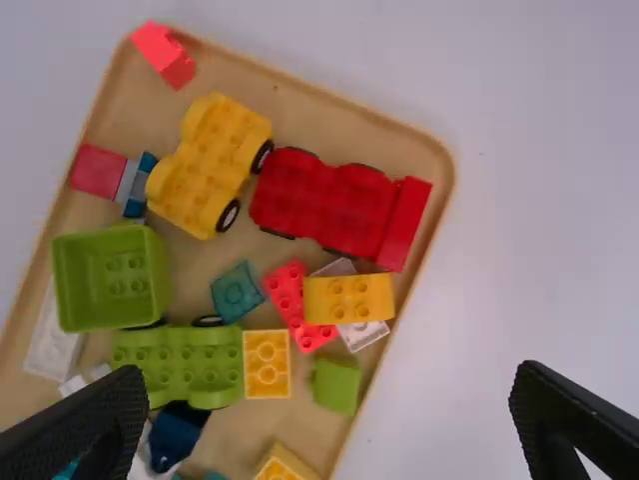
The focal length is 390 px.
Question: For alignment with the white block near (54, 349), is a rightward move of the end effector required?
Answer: no

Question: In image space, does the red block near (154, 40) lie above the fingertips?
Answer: yes

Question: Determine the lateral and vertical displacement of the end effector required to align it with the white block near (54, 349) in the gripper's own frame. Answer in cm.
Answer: left 20.1, down 12.2

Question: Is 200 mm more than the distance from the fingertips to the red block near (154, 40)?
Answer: no

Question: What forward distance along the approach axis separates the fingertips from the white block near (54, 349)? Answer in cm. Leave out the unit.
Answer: 15.0

